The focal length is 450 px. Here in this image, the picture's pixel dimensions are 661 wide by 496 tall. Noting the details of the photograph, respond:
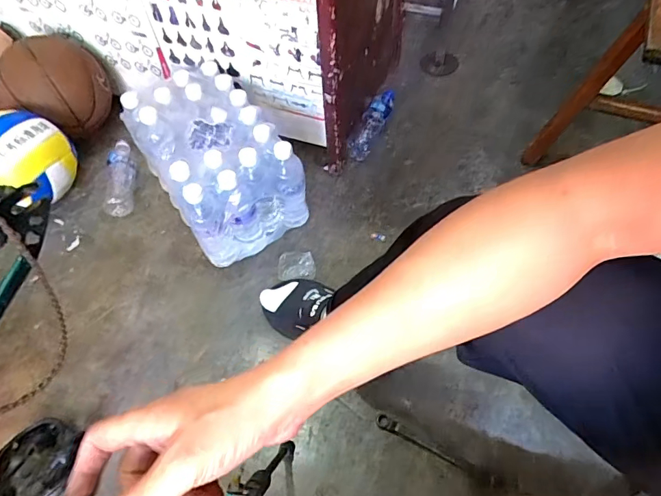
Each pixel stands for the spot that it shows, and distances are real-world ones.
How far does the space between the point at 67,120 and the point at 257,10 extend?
53.5 centimetres

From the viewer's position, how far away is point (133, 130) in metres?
0.966

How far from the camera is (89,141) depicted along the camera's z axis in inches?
43.96

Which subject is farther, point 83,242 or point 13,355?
point 83,242

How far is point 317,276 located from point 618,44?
68.7cm

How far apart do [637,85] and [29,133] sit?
1435mm

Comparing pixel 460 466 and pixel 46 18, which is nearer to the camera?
pixel 460 466

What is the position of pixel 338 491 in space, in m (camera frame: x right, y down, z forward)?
(0.013, 0.385, 0.703)

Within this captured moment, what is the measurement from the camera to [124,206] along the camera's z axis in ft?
3.327

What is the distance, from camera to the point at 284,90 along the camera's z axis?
39.01 inches

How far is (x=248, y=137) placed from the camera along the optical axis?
879 mm

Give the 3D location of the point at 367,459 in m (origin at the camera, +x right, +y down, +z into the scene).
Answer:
(0.060, 0.346, 0.727)

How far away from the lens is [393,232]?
0.967 metres

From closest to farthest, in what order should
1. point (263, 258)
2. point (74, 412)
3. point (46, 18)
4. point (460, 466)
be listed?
point (460, 466)
point (74, 412)
point (263, 258)
point (46, 18)

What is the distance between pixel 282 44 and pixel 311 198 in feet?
1.085

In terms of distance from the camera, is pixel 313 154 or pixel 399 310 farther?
pixel 313 154

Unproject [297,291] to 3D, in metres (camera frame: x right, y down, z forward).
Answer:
(-0.062, 0.082, 0.840)

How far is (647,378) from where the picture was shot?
1.113 feet

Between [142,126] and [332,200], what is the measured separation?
1.396 ft

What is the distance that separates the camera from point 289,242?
0.960m

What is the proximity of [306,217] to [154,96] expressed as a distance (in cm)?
39.5

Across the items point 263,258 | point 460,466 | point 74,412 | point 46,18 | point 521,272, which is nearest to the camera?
point 521,272

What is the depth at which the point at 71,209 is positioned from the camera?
1.028 metres
